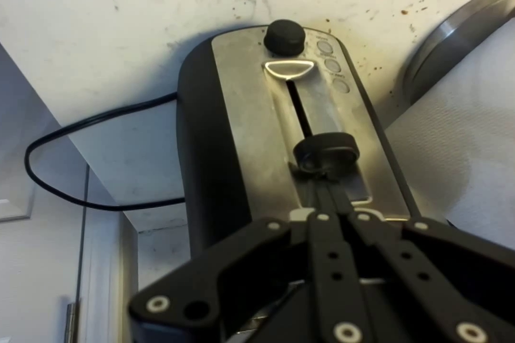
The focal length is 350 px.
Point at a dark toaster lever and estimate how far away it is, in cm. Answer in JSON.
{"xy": [326, 149], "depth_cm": 18.5}
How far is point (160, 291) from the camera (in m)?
0.090
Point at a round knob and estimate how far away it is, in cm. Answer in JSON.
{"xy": [285, 37], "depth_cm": 23.7}
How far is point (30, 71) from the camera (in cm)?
27.4
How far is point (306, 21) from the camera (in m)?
0.285
